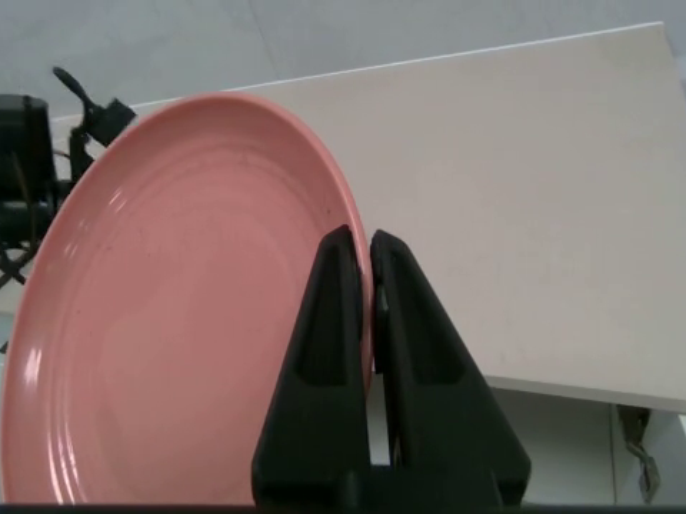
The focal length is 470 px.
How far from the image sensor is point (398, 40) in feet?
2.586

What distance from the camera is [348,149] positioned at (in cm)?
64.0

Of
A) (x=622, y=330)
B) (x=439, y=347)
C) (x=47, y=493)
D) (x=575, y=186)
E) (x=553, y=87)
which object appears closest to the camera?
(x=439, y=347)

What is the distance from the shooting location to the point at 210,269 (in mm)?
161

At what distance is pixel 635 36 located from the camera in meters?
0.633

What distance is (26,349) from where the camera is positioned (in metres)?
0.175

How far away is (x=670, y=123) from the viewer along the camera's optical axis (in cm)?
49.3

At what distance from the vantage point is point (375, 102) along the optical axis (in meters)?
0.716

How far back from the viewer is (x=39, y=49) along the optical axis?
1.023 metres

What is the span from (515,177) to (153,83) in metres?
0.842

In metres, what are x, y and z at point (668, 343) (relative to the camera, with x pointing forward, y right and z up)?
(0.331, 0.228, -0.061)

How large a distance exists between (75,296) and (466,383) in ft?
0.528

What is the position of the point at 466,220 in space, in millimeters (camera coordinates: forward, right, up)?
(476, 124, 37)

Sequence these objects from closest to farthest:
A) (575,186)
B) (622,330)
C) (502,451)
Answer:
(502,451) → (622,330) → (575,186)

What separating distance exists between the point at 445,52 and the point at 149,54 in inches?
23.87

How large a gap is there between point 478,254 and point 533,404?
350 millimetres

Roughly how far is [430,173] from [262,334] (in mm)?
440

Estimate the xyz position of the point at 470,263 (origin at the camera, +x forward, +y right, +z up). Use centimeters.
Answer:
(43.5, 11.7, -0.6)

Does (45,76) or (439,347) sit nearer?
(439,347)

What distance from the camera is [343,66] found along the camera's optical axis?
2.786 ft

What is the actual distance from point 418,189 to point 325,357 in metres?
0.468

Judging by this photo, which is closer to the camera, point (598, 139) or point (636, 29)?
point (598, 139)

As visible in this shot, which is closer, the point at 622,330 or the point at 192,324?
the point at 192,324
